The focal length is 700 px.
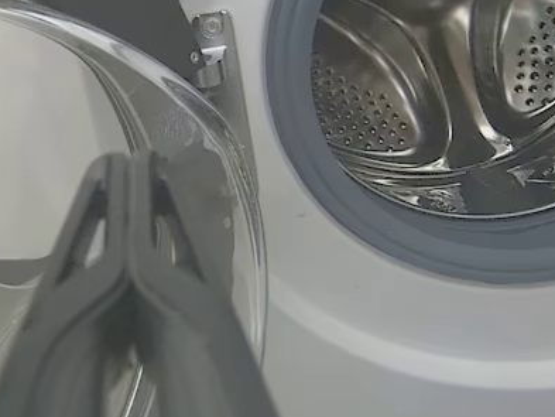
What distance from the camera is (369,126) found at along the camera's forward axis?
86.9 centimetres

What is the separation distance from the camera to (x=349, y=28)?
0.812 metres

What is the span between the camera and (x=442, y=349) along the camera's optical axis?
22.84 inches

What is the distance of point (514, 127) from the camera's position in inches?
35.42

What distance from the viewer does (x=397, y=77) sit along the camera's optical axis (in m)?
0.854

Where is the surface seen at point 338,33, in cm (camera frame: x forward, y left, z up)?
(80.6, -6.9, 20.4)

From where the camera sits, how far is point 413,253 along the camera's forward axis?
1.788ft

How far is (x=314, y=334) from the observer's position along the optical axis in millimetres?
558

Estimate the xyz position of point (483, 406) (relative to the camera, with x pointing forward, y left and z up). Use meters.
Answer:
(0.582, -0.154, -0.150)

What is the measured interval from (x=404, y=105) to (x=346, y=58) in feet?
0.321

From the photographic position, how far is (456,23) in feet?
2.754
